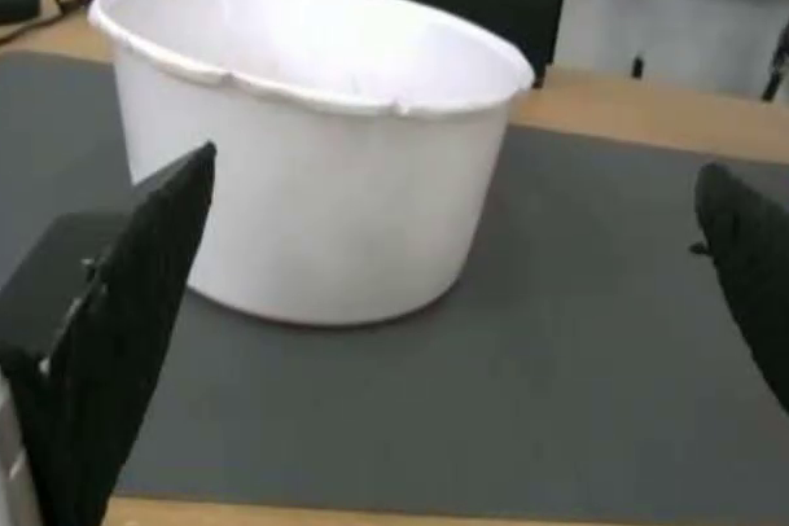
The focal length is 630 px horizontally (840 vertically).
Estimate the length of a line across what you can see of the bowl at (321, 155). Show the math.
Actual size ≈ 18.2 cm
Edges: (120, 102), (484, 198)
Size in the image = √((484 − 120)² + (198 − 102)²) = 376 px
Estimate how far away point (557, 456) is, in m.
0.266
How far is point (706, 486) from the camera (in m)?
0.265
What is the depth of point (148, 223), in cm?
10.3
